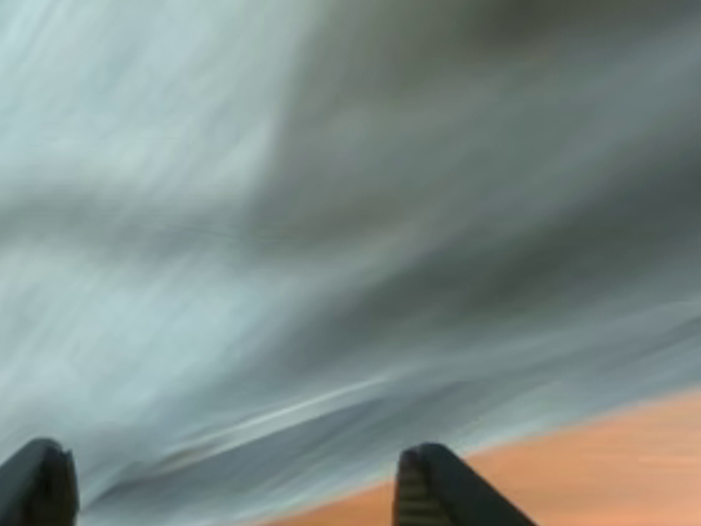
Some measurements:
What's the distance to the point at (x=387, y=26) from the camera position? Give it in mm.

approximately 120 millimetres

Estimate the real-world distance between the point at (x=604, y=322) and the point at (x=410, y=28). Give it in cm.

approximately 6.0 centimetres

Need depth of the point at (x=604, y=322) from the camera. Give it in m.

approximately 0.144 metres

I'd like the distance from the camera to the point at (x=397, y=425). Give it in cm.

approximately 17.7 centimetres

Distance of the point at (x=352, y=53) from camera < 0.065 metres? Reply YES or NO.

NO

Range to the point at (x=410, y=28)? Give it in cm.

approximately 11.9 centimetres

